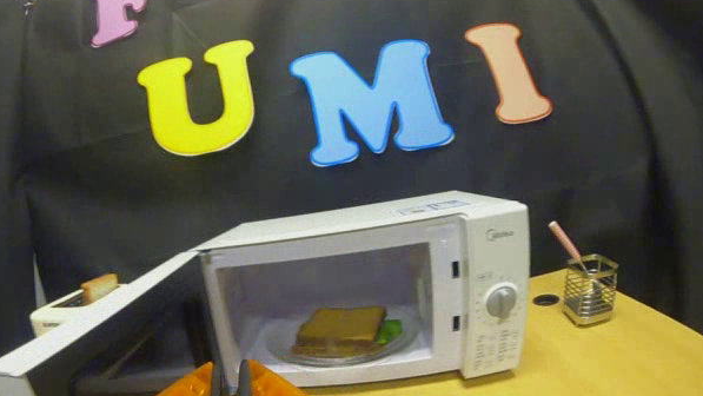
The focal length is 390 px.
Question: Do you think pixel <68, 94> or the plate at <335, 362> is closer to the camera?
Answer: the plate at <335, 362>

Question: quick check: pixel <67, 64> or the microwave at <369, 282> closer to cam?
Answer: the microwave at <369, 282>

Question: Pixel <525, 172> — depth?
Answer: 854 mm

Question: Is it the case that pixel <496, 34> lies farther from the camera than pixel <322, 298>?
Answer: yep

